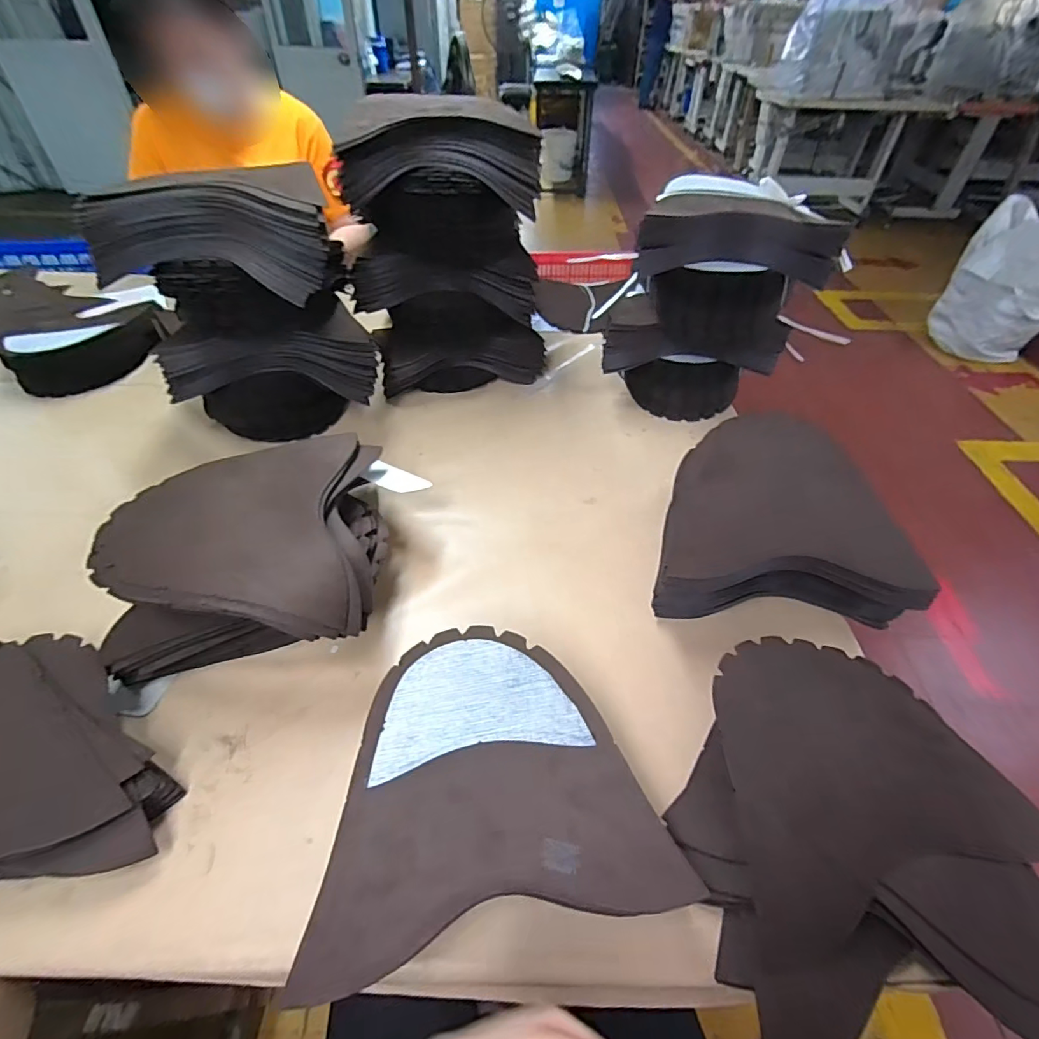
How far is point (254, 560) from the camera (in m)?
0.46
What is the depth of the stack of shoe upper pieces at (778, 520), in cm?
55.2
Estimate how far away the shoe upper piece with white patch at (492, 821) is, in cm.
37.5
